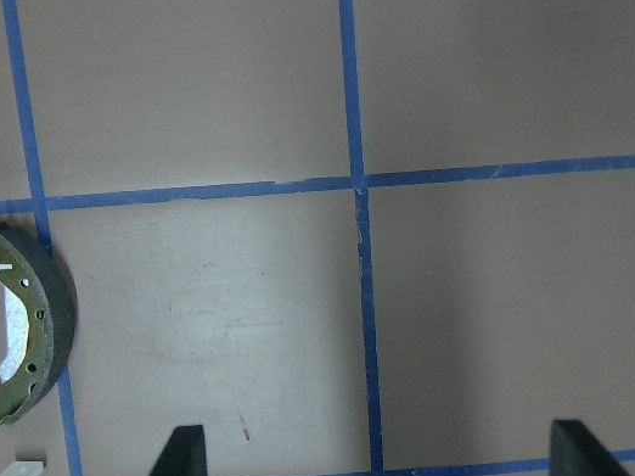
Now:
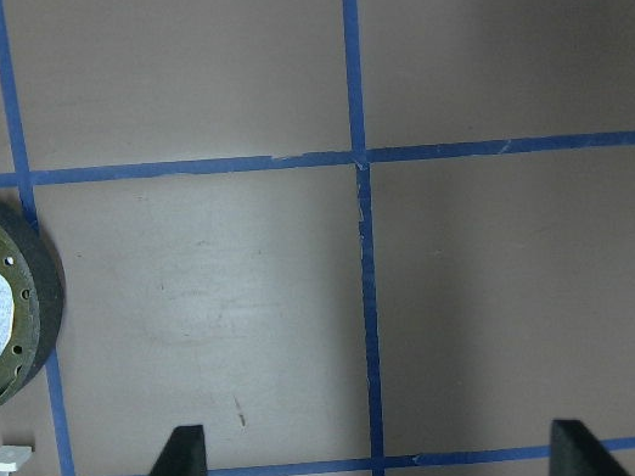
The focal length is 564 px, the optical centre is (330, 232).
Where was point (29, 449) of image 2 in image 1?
[41, 465]
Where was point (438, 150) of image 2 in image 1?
[433, 175]
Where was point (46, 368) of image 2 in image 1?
[58, 385]
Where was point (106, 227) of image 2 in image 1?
[117, 249]
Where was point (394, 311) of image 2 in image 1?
[392, 328]
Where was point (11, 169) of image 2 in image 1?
[27, 196]
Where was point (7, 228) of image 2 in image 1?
[24, 251]
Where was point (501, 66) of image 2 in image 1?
[492, 96]
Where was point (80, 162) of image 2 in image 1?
[93, 188]
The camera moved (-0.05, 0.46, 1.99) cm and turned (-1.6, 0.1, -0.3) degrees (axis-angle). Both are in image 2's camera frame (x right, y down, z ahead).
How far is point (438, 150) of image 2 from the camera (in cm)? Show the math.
In image 1: (433, 175)
Lens distortion: small
Corrected for the turn = (433, 175) rotated by (1.6, -0.1, 0.3) degrees = (433, 160)
Disparity in y = 160 - 150 = 10 px
Pixels from centre = 160 - 232 = -72 px
Depth = (focal length * move down - pixels from centre * move ahead) / disparity = (564 * 0.46 - (-72) * 1.99) / 10 = (259.44 - (-143.28)) / 10 = 402.72 / 10 = 40.3 cm
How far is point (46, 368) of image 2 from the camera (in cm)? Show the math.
In image 1: (58, 385)
Lens distortion: small
Corrected for the turn = (58, 385) rotated by (1.6, -0.1, 0.3) degrees = (58, 367)
Disparity in x = 58 - 46 = 12 px
Pixels from centre = 58 - 330 = -272 px
Depth = (focal length * move right - pixels from centre * move ahead) / disparity = (564 * (-0.05) - (-272) * 1.99) / 12 = (-28.2 - (-541.28)) / 12 = 513.08 / 12 = 42.8 cm
